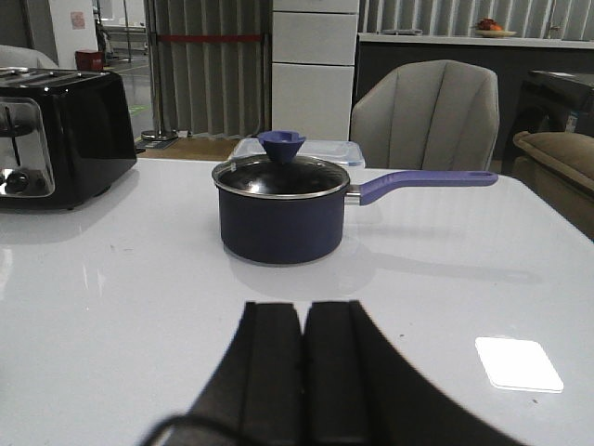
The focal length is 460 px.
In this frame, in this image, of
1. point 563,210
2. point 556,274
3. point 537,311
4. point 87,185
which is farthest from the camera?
point 563,210

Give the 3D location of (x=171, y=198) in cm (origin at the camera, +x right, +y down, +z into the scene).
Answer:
(-19.8, -2.2, 73.9)

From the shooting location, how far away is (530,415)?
13.69 inches

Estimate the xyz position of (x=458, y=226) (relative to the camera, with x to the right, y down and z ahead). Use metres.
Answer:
(0.242, 0.020, 0.673)

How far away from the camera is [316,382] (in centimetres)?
8.7

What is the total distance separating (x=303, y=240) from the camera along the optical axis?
53.7cm

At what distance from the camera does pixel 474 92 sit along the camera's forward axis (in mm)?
1438

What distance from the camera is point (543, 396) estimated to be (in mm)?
367

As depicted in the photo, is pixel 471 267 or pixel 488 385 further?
pixel 471 267

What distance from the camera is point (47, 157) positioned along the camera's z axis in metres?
0.627

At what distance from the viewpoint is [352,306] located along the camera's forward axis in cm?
11.2

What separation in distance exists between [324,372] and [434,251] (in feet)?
1.765

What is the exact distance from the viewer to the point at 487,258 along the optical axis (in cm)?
58.3

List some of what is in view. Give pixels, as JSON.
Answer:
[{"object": "clear plastic container", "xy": [300, 148]}]

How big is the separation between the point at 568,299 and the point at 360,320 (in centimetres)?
49.0

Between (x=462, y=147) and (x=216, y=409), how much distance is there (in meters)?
1.498

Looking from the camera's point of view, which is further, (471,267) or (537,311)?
(471,267)

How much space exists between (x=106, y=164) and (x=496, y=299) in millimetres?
597
